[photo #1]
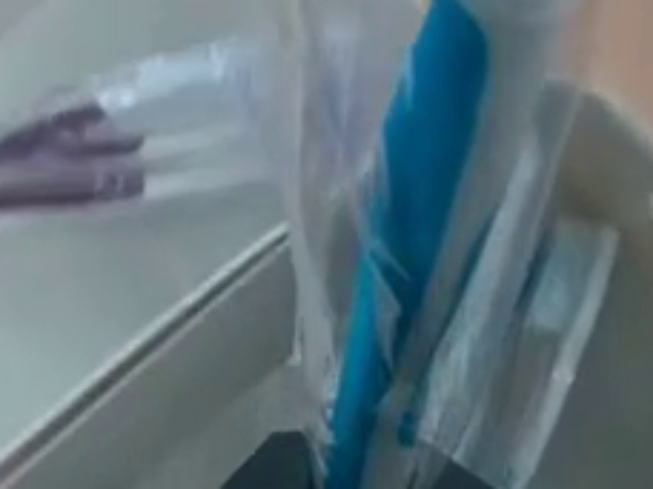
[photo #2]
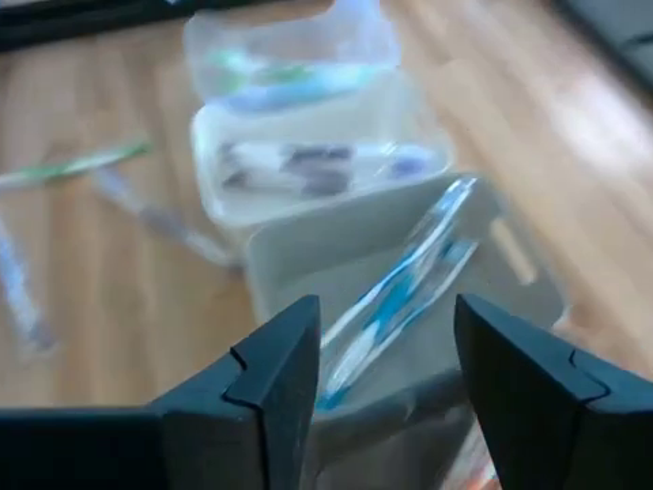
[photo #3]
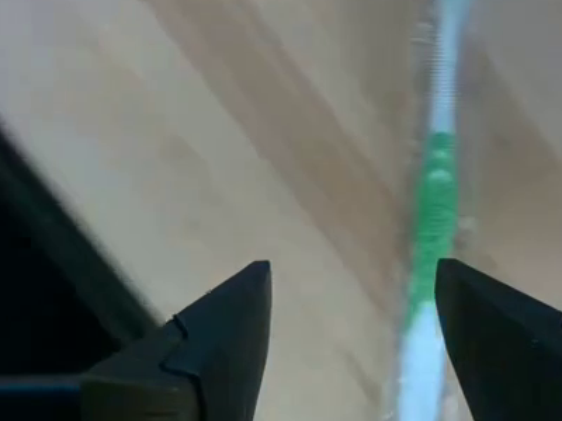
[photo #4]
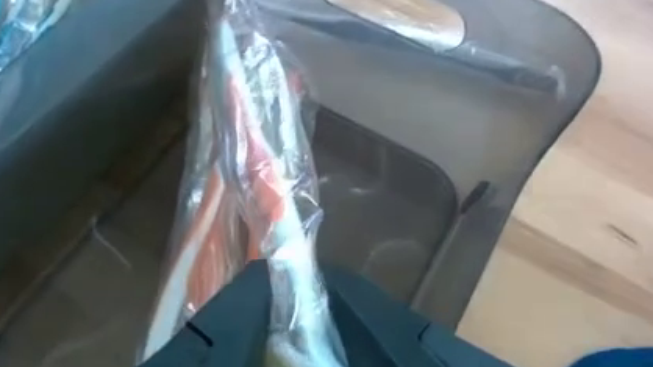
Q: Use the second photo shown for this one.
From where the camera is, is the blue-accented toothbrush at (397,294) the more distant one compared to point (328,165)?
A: no
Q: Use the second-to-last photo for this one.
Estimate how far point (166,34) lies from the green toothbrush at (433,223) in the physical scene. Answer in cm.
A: 10.0cm
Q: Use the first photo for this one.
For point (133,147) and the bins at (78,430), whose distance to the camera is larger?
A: point (133,147)
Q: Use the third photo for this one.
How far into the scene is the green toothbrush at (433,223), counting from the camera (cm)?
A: 13.5cm
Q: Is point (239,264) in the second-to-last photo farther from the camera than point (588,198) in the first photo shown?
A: no
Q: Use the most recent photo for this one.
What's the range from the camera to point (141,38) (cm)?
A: 17.1cm
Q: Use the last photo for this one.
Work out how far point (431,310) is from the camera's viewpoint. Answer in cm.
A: 19.6cm
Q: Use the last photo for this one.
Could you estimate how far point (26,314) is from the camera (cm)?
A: 17.2cm
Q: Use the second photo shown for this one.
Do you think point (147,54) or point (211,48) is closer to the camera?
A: point (211,48)
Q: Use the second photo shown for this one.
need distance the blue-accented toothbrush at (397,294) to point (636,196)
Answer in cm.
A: 28.5cm
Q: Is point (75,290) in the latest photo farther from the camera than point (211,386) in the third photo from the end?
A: yes
